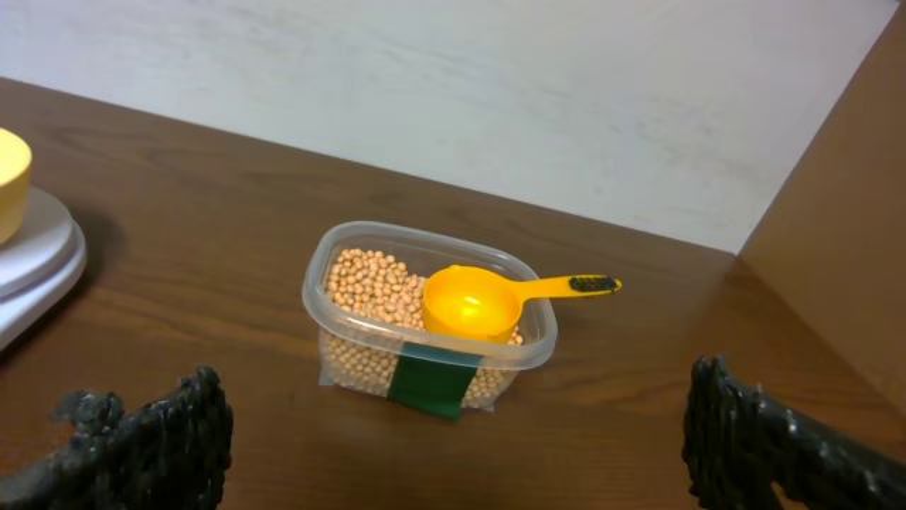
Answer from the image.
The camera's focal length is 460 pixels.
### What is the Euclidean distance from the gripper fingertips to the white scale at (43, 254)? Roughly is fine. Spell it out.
Thirty-one centimetres

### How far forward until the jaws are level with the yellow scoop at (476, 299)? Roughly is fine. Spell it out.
Nineteen centimetres

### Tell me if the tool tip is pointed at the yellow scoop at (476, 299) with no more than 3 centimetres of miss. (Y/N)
N

